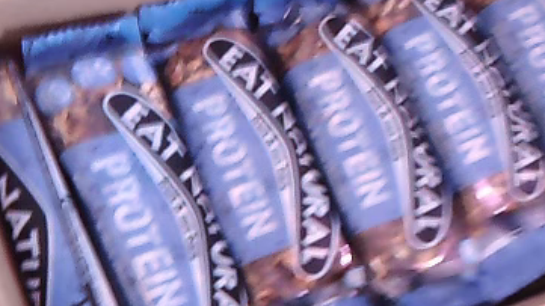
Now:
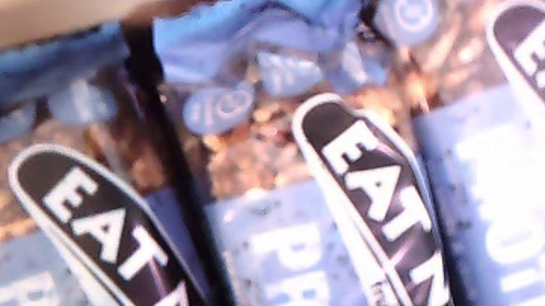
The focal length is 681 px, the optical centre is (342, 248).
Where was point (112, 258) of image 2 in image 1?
[248, 90]
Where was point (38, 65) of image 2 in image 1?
[216, 6]
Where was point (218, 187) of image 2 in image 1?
[297, 59]
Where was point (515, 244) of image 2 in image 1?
[444, 85]
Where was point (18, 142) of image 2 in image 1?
[206, 38]
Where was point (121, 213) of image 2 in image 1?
[252, 70]
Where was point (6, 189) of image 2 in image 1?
[200, 58]
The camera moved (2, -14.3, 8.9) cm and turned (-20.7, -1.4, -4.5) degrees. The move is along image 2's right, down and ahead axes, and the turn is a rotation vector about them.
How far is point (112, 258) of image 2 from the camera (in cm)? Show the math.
In image 1: (248, 90)
Lens distortion: small
Without the rotation = (248, 90) rotated by (20.7, 1.4, 4.5) degrees = (276, -214)
Shift in y = -214 − 258 = -472 px
Pixels from centre = -214 − 248 = -462 px
Depth = (focal length × move down − pixels from centre × move ahead) ÷ shift = (681 × (-14.3) − (-462) × 8.9) ÷ (-472) = (-9738.3 − (-4111.8)) ÷ (-472) = -5626.5 ÷ (-472) = 11.9 cm
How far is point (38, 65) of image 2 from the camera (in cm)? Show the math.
In image 1: (216, 6)
Lens distortion: small
Without the rotation = (216, 6) rotated by (20.7, 1.4, 4.5) degrees = (241, -338)
Shift in y = -338 − 65 = -403 px
Pixels from centre = -338 − 248 = -586 px
Depth = (focal length × move down − pixels from centre × move ahead) ÷ shift = (681 × (-14.3) − (-586) × 8.9) ÷ (-403) = (-9738.3 − (-5215.4)) ÷ (-403) = -4522.9 ÷ (-403) = 11.2 cm
